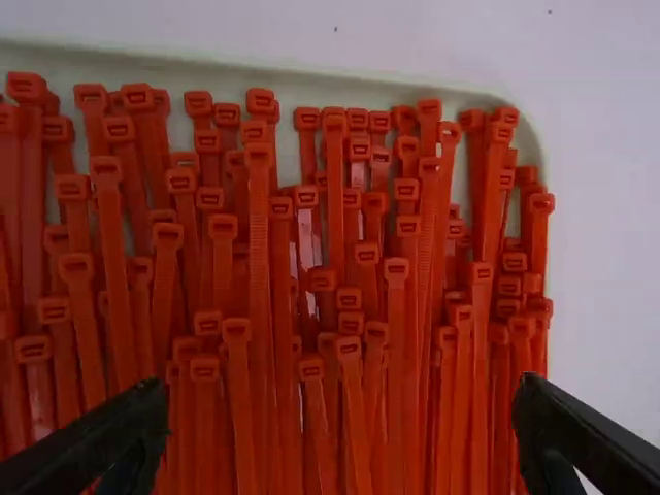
Q: Tell me the sideways distance I'd have to cover to line up with the strap located at <104, 167>.
A: 75 mm left
Q: Relative to my gripper, is the pale shallow rectangular tray located at <67, 66> on the left or the right?
A: left
Q: How far is the strap located at <104, 167> beyond where the jaws currently end, along the gripper axis?
A: 56 mm
Q: After a 50 mm push forward along its pointing axis, is the end effector still shy of the pale shallow rectangular tray located at <67, 66>?
A: yes
Q: From the gripper's perspective, how far above or below its aim is the pale shallow rectangular tray located at <67, 66>?
A: 70 mm up
